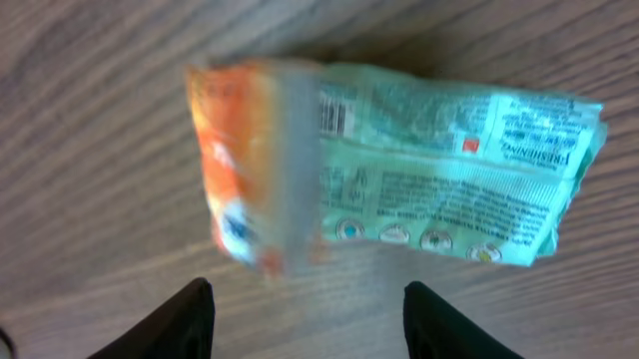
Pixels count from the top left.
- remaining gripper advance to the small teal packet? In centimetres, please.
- 3.8 centimeters
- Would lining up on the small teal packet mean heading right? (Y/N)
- Y
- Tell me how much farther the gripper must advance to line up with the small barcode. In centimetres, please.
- 4.4 centimeters
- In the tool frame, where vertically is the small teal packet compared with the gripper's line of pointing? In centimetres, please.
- up by 2.9 centimeters
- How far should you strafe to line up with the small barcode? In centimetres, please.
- right by 0.6 centimeters
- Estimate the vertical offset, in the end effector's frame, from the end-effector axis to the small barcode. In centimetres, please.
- up by 4.5 centimeters
